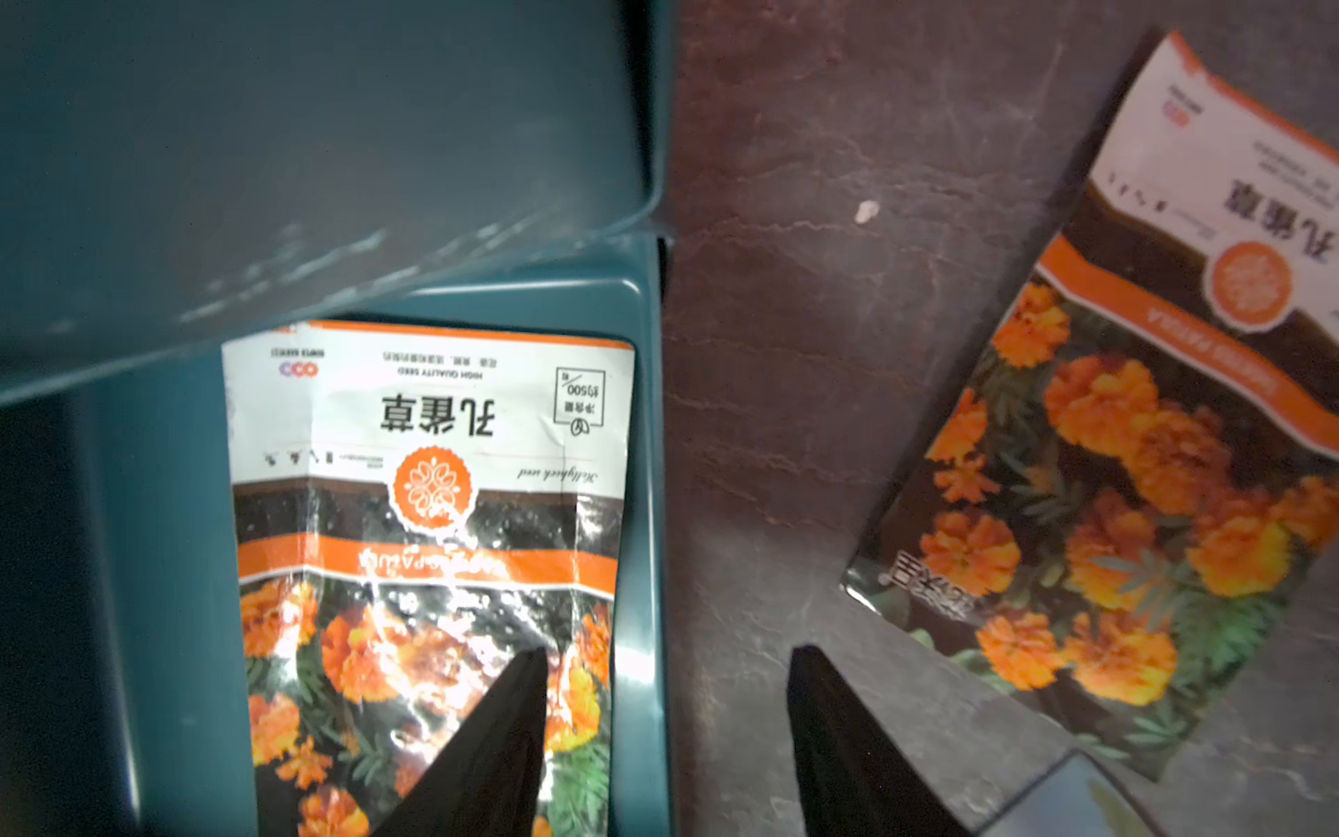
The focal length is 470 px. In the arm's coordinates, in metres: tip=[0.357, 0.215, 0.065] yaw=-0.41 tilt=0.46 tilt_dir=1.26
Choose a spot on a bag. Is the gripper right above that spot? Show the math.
Bag: pixel (1109, 524)
Where the gripper would land: (671, 586)
Gap right in the image ≈ 0.127 m
Gap up in the image ≈ 0.021 m
Image right, in the arm's axes = (cos(yaw), sin(yaw)) = (cos(-0.41), sin(-0.41)) = (0.917, -0.399)
Image up, in the arm's axes = (-sin(yaw), cos(yaw)) = (0.399, 0.917)
Move = gap right × image right + gap up × image up = 0.127 × (0.917, -0.399) + 0.021 × (0.399, 0.917) = (0.125, -0.031) m
Target = tip + move = (0.357, 0.215) + (0.125, -0.031) = (0.482, 0.184) m
Length of the move = √(0.125² + (-0.031)²) = 0.129 m
Lined up (within 0.02 m)? 0.129 ≥ 0.02, so no
